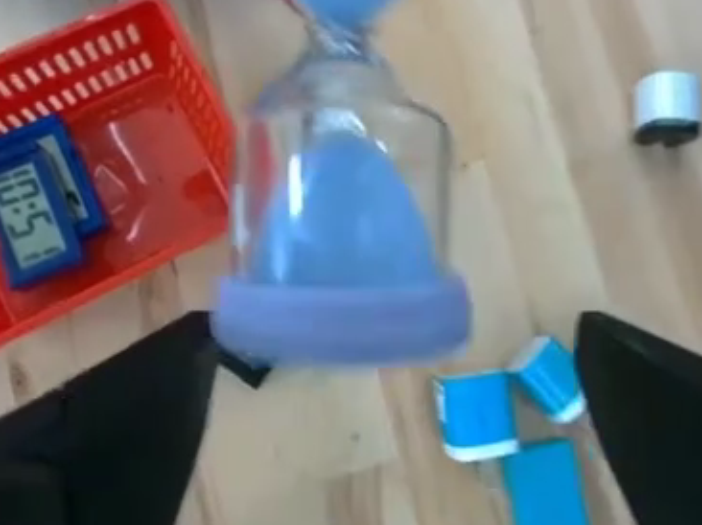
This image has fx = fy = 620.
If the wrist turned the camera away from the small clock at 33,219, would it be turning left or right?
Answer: right
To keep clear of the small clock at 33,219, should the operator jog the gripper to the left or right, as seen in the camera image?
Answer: right
